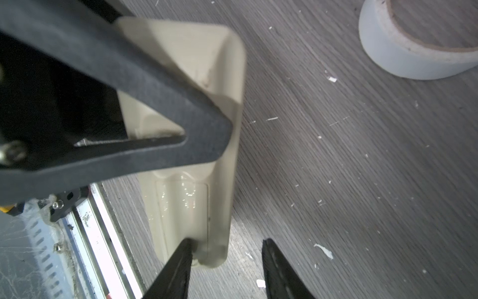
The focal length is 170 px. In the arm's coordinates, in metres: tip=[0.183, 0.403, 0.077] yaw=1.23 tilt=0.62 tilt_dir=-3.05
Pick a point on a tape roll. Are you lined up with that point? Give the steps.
Tape roll: pixel (414, 59)
Going straight down, the gripper lands at: (226, 246)
Error right in the picture ≈ 0.119 m
Error up in the picture ≈ 0.109 m
Picture right, in the arm's axes = (cos(yaw), sin(yaw)) = (cos(1.23), sin(1.23)) = (0.334, 0.942)
Picture up, in the arm's axes = (-sin(yaw), cos(yaw)) = (-0.942, 0.334)
Move = error right × picture right + error up × picture up = 0.119 × (0.334, 0.942) + 0.109 × (-0.942, 0.334) = (-0.063, 0.149) m
Target = tip + move = (0.183, 0.403) + (-0.063, 0.149) = (0.120, 0.552) m
Length of the move = √((-0.063)² + 0.149²) = 0.162 m
Lined up (within 0.02 m)? 0.162 ≥ 0.02, so no
